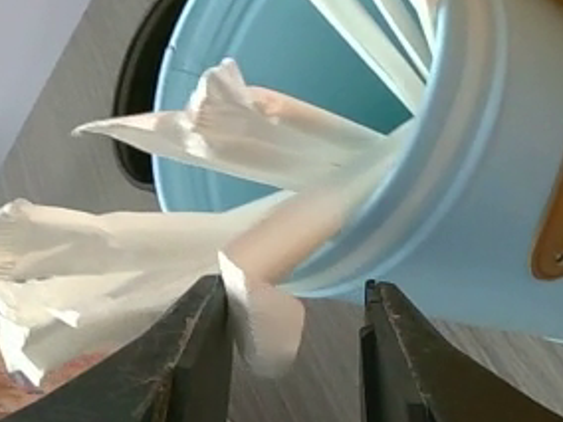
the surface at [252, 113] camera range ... 5.7 inches
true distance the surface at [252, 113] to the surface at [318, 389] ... 10.0 inches
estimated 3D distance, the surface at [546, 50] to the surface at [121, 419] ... 5.4 inches
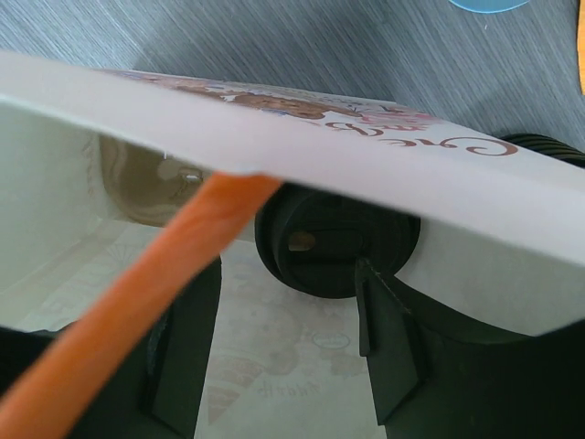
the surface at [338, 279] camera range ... 7.9 inches
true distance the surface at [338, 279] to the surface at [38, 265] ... 6.8 inches
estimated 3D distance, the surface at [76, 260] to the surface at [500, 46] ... 12.8 inches
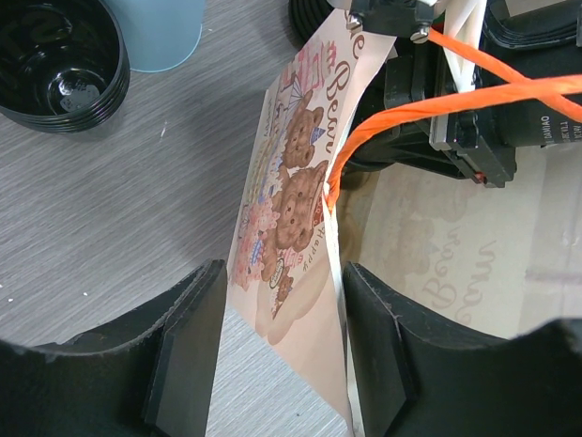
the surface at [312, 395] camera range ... 15.3 inches
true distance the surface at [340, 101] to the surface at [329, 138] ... 0.8 inches
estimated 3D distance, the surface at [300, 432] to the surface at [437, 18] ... 15.6 inches
